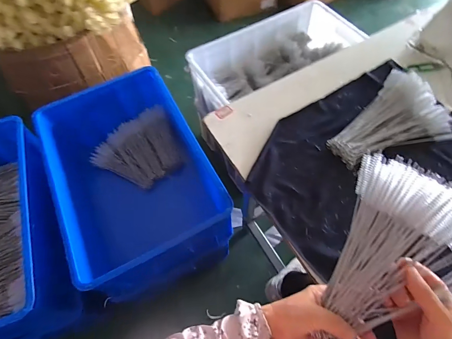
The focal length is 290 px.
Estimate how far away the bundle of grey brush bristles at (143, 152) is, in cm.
108.7
